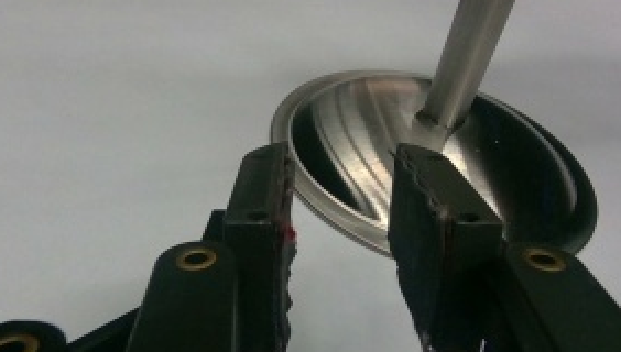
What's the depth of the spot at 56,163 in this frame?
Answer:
The spot at 56,163 is at a depth of 0.178 metres.
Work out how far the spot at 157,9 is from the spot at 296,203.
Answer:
Straight-line distance, the spot at 157,9 to the spot at 296,203: 0.191 metres.
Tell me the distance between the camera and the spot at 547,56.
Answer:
The camera sees the spot at 547,56 at a depth of 0.336 metres.
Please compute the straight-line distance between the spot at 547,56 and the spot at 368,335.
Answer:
Between the spot at 547,56 and the spot at 368,335, the distance is 0.277 metres.
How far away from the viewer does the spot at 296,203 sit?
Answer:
Along the camera's viewing axis, the spot at 296,203 is 0.180 metres out.
